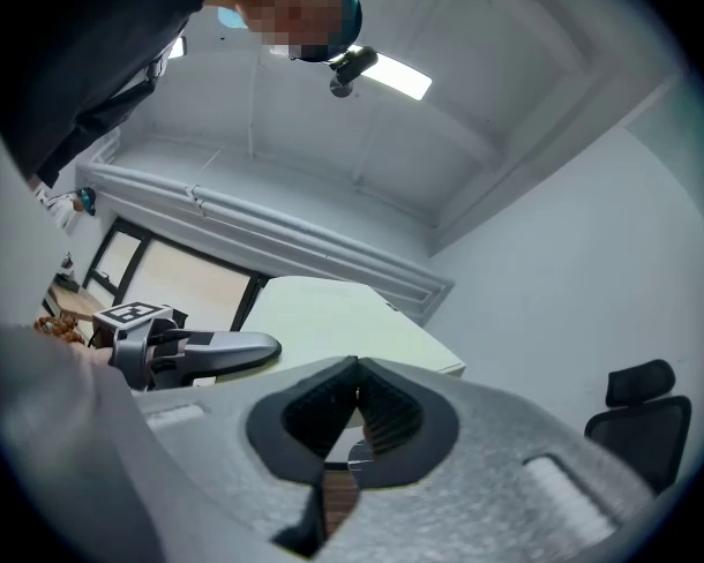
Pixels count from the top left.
depth at point 270,195	1.89 m.
range to point 448,174	1.90 m.
lens-to-point 429,218 distance	2.52 m.
